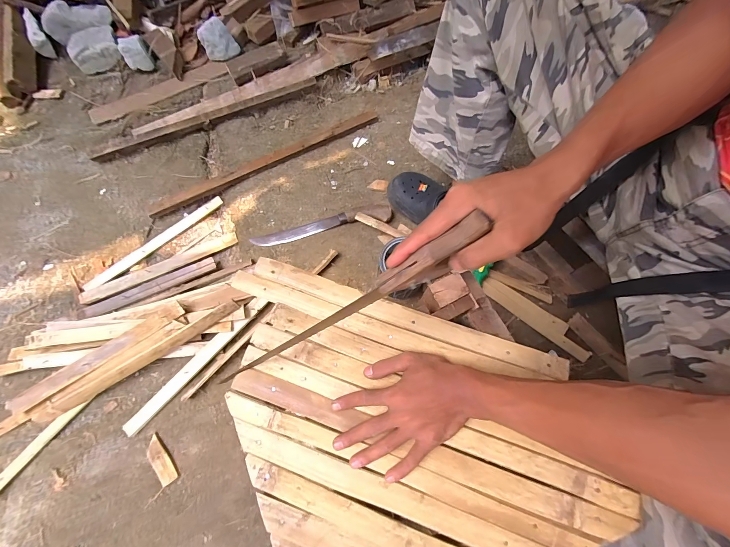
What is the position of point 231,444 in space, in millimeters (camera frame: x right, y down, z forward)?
(-279, 359, 651)

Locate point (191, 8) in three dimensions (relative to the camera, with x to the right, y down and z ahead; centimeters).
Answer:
(-52.9, -80.8, 94.7)

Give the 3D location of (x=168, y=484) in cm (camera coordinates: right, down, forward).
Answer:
(-39.3, 42.2, 62.1)

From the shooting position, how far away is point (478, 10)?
1.389ft

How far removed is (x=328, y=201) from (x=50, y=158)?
778mm

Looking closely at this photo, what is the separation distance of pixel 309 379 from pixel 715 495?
35.9cm

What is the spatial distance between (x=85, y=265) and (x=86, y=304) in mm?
109

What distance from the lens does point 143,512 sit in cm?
60.8

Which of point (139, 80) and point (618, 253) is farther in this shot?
point (139, 80)

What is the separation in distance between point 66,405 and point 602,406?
90.6cm

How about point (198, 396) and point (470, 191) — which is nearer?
point (470, 191)

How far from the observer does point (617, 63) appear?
39.6cm

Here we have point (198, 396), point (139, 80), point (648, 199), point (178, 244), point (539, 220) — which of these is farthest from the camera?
point (139, 80)

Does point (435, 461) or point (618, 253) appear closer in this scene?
point (435, 461)

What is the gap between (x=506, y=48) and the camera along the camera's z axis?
0.428m

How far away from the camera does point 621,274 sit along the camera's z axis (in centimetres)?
45.1

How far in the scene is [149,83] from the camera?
93.8 centimetres

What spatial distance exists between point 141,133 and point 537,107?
0.951 m

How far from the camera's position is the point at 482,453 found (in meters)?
0.376

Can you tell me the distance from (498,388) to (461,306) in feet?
0.494

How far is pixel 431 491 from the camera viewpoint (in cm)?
36.7

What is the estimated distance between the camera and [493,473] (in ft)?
1.215

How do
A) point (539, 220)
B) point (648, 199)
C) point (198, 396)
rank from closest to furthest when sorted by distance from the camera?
1. point (539, 220)
2. point (648, 199)
3. point (198, 396)
